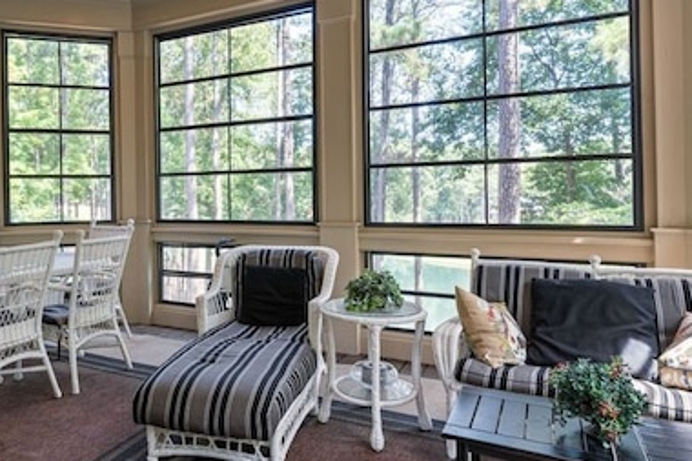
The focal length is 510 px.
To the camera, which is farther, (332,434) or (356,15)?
(356,15)

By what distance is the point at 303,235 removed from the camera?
4.41 meters

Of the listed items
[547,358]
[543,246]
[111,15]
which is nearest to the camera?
[547,358]

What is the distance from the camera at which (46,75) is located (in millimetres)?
4485

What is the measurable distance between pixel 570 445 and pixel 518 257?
2061 millimetres

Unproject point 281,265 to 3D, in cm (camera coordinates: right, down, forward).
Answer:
(-44, 22, 338)

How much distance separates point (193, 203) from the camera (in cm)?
481

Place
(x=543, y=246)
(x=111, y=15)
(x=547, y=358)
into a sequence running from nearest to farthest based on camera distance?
(x=547, y=358), (x=543, y=246), (x=111, y=15)

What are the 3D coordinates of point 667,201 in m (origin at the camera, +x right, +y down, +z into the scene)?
(1.89, -0.20, 3.52)

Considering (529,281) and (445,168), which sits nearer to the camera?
(529,281)

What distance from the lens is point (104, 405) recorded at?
10.1ft

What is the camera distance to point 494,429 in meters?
2.02

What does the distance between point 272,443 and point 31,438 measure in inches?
54.9

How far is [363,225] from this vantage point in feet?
13.9

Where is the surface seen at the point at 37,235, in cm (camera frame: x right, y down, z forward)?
(-296, 6, 450)

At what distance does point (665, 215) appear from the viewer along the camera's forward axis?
3525 mm

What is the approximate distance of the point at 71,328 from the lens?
10.7 feet

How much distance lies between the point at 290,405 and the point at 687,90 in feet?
9.69

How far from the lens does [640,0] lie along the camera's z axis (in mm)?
3516

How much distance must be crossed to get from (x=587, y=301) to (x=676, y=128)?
1.35 metres

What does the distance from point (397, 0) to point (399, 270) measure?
2137 millimetres

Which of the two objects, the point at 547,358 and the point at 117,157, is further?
the point at 117,157

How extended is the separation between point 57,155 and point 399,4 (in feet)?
11.3
